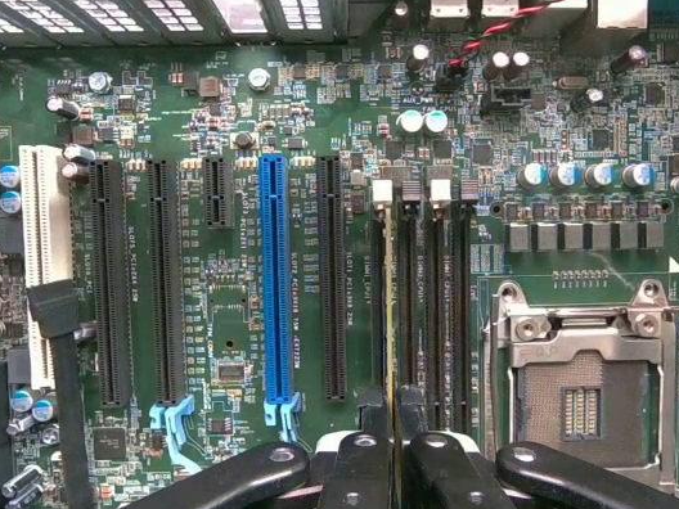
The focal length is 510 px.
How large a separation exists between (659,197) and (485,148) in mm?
71

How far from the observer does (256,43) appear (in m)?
0.189

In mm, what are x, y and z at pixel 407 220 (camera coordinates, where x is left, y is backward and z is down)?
(-25, -184, -12)

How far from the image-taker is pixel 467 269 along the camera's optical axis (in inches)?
7.38

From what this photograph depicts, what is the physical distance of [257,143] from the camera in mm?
190

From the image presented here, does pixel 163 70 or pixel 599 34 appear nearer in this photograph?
pixel 599 34

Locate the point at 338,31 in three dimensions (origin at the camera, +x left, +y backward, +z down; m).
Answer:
(0.000, -0.179, -0.080)

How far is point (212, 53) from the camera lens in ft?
0.615

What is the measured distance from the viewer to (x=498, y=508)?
0.259 ft

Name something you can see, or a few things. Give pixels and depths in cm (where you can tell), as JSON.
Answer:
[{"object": "white clip", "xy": [382, 194], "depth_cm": 17.1}, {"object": "bare processor socket", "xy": [581, 375], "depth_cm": 19.1}, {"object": "ram", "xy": [390, 312]}]

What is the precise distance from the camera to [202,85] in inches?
7.35

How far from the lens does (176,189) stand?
0.191 metres

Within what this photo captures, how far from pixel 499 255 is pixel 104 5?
0.514 feet

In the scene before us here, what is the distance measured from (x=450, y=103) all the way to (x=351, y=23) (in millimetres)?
47

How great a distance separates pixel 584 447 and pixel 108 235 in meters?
0.196

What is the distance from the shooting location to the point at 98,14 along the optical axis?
0.525 feet

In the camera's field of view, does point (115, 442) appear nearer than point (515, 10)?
No
